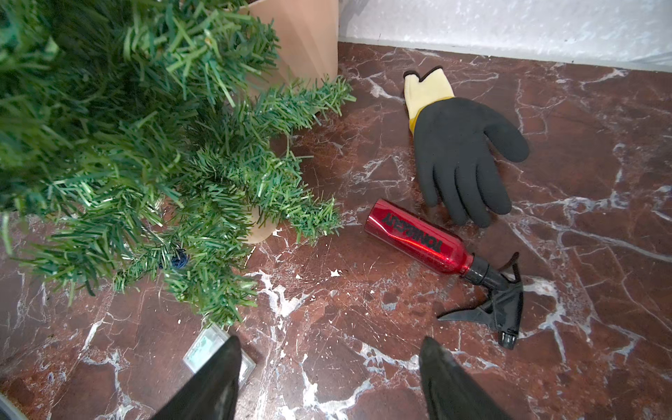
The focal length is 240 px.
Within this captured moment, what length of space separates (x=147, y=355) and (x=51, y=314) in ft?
0.650

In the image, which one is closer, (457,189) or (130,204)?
(130,204)

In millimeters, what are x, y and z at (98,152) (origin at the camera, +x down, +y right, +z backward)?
(-25, -102, -105)

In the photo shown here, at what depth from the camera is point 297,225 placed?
186 millimetres

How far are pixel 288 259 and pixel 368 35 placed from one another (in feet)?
1.440

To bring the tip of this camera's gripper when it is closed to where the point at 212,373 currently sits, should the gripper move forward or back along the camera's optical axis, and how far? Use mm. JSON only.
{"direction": "back", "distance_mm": 22}

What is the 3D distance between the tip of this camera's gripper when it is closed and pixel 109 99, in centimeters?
13.8

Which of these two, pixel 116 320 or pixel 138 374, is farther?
pixel 116 320

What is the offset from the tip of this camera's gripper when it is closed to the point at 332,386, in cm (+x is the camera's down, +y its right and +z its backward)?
(13.7, 0.4, -17.6)

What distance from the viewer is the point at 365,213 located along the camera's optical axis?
1.098ft

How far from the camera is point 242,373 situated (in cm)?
27.6

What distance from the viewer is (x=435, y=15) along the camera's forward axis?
15.98 inches

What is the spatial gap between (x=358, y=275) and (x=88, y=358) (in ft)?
1.309

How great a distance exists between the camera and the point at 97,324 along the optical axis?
349 millimetres

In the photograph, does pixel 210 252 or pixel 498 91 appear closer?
pixel 210 252

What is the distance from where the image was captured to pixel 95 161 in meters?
0.103

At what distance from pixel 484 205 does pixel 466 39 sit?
304 mm

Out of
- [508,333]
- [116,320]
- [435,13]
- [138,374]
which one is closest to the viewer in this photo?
[508,333]

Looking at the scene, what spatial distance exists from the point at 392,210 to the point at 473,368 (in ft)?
0.590

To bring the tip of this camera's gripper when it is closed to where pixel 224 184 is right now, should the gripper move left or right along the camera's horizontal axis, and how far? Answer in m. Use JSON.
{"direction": "left", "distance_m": 0.079}

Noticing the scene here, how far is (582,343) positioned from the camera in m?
0.246

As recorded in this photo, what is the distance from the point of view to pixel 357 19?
457mm

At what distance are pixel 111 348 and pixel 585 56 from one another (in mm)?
819

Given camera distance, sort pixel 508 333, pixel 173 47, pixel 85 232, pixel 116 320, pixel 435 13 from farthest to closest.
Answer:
pixel 435 13 → pixel 116 320 → pixel 508 333 → pixel 85 232 → pixel 173 47

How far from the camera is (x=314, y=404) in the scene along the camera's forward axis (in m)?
0.268

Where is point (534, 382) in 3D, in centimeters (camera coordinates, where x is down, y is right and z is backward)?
(16.3, 21.2, -24.2)

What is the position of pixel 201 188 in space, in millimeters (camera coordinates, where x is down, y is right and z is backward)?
(-15, -91, -169)
